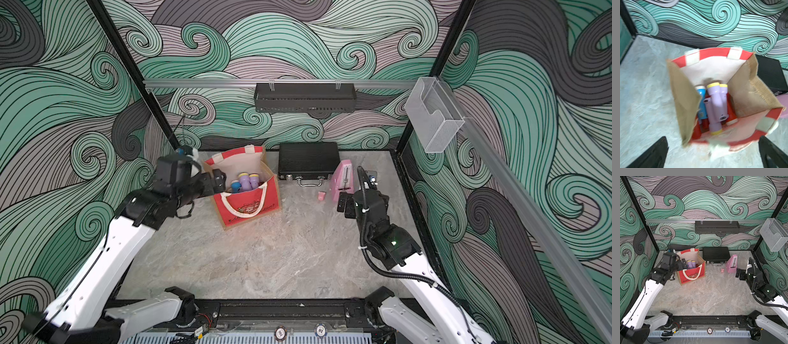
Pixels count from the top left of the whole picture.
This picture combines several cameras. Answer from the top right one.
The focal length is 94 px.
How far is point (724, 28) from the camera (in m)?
0.50
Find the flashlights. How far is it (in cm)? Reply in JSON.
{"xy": [715, 104], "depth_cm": 33.1}
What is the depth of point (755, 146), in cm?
40.5
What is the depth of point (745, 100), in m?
0.31
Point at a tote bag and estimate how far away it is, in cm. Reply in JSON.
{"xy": [747, 90], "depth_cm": 28.3}
